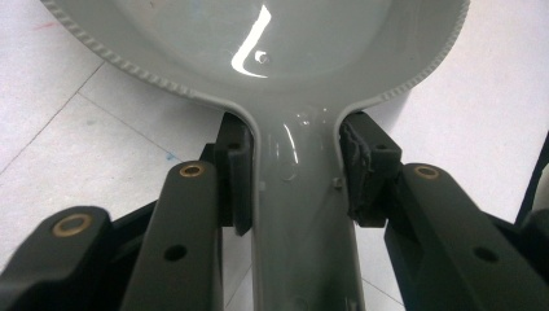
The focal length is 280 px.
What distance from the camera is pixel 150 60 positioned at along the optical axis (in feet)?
0.303

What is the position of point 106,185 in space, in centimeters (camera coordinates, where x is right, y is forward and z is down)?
(-6.3, 10.4, 1.1)

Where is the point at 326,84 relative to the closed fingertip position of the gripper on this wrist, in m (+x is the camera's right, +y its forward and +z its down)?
(0.017, 0.008, -0.024)

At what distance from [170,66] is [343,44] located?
0.075 meters

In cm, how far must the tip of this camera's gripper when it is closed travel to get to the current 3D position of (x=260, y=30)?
4.9

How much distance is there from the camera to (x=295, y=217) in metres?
0.087

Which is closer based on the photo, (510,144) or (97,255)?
(97,255)

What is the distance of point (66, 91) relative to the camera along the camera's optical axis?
0.348ft

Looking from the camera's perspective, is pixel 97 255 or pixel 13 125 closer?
pixel 97 255

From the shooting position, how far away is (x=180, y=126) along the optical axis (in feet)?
0.372

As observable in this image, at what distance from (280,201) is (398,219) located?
0.113 ft

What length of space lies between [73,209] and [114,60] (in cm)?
4.3

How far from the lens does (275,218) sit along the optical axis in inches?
3.44

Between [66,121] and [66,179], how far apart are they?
0.022 metres

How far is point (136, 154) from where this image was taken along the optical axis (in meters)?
0.108

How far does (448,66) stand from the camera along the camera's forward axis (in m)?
0.147

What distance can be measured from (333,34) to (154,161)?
0.093 metres

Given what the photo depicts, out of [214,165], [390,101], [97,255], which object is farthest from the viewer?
[390,101]

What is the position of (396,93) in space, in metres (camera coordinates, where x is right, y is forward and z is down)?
(0.043, 0.100, -0.022)

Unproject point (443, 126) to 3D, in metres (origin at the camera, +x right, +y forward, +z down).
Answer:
(0.085, 0.141, -0.015)

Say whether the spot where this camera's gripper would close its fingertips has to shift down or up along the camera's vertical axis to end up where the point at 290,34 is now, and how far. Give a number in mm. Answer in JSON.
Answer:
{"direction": "up", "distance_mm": 47}

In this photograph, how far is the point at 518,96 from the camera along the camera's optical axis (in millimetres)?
155

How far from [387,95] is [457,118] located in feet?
0.231

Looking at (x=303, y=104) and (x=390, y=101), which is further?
(x=390, y=101)

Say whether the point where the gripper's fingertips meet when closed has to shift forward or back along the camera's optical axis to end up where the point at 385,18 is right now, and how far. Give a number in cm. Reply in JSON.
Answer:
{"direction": "forward", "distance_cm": 2.3}

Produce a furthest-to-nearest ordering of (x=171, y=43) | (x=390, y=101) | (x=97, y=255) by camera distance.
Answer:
(x=390, y=101)
(x=171, y=43)
(x=97, y=255)

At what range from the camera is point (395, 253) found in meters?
0.079
